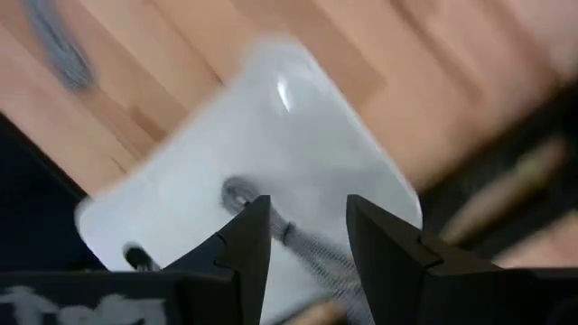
Operator: how far apart the surface at x=60, y=154 and the surface at x=34, y=42
Robot: Approximately 10.3 centimeters
Operator: How far does the surface at x=241, y=148 sit from the surface at x=293, y=266?
Robot: Approximately 10.7 centimeters
Operator: In terms of distance to the camera, which is greater: the surface at x=34, y=42 or the surface at x=330, y=78?
Robot: The surface at x=34, y=42
